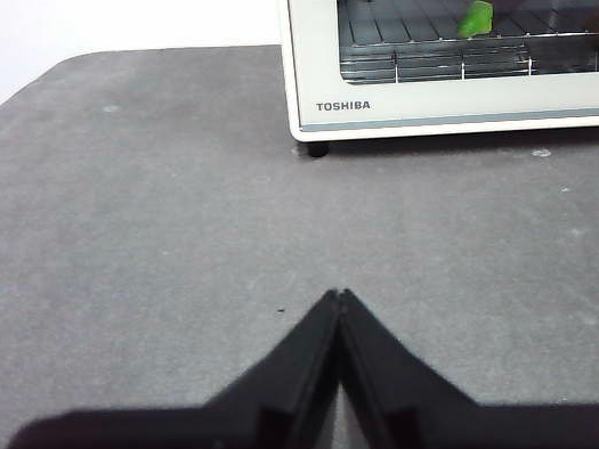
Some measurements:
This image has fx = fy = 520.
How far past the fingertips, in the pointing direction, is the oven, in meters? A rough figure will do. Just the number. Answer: 0.29
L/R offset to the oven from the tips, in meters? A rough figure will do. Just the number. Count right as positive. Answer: 0.10
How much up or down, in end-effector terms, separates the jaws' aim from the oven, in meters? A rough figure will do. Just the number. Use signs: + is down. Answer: -0.06
